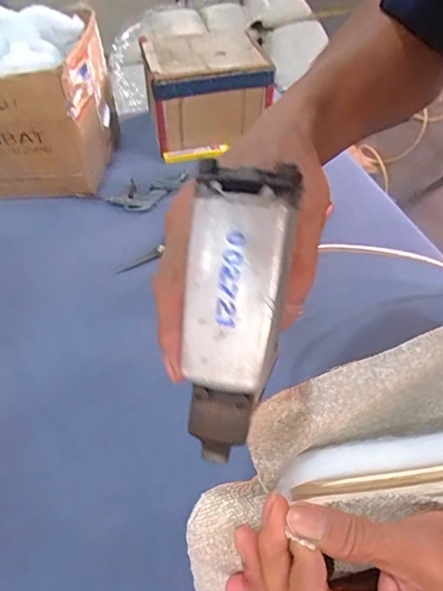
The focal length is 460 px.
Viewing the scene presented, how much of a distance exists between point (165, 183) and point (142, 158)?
0.361 feet

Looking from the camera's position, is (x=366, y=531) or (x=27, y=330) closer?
(x=366, y=531)

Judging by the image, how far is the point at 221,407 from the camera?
216mm

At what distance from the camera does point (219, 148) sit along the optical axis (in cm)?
93.1

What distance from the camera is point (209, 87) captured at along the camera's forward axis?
866mm

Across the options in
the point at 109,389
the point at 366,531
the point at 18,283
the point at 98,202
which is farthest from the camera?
the point at 98,202

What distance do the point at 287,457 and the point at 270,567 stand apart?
0.06 metres

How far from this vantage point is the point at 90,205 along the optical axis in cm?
81.0

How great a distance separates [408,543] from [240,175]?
0.17 metres

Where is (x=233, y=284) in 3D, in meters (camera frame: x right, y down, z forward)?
(0.003, -0.003, 0.191)

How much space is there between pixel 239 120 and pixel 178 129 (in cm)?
11.5

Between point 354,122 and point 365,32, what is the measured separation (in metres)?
0.06

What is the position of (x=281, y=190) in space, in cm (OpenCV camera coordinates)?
(2.1, -3.7, 18.6)

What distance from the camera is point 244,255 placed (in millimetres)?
188

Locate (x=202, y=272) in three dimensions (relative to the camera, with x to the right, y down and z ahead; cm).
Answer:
(-0.9, -0.7, 19.4)

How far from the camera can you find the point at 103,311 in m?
0.65

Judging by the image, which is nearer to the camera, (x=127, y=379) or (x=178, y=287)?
(x=178, y=287)

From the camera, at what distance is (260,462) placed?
230mm

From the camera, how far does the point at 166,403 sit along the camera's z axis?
523 mm

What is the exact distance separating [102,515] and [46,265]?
1.394ft

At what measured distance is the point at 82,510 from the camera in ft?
1.45

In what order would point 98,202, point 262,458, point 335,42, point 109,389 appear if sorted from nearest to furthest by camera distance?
point 262,458 → point 335,42 → point 109,389 → point 98,202

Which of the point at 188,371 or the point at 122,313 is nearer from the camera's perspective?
the point at 188,371
